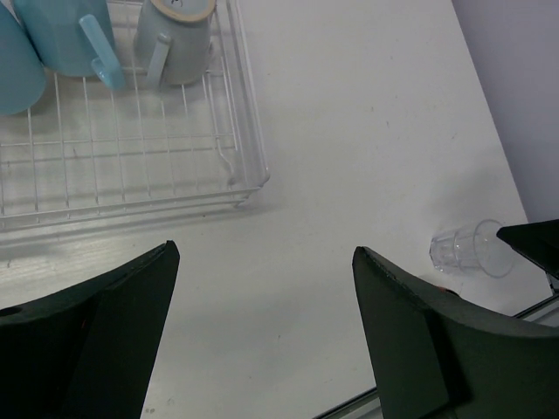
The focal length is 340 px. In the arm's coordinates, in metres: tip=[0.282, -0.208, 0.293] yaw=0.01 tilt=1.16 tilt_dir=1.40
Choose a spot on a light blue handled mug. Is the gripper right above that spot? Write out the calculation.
Light blue handled mug: pixel (68, 30)
Going straight down, the gripper lands at: (182, 279)
Offset right in the picture ≈ -0.131 m
Offset up in the picture ≈ 0.207 m
Picture right, in the arm's axes = (cos(yaw), sin(yaw)) = (cos(0.01), sin(0.01)) = (1.000, 0.010)
Picture up, in the arm's axes = (-sin(yaw), cos(yaw)) = (-0.010, 1.000)
Move = offset right × picture right + offset up × picture up = -0.131 × (1.000, 0.010) + 0.207 × (-0.010, 1.000) = (-0.133, 0.206) m
New position = tip + move = (0.282, -0.208) + (-0.133, 0.206) = (0.149, -0.002) m
Distance to move = √((-0.133)² + 0.206²) = 0.245 m
Lined up (within 0.02 m)? 0.245 ≥ 0.02, so no
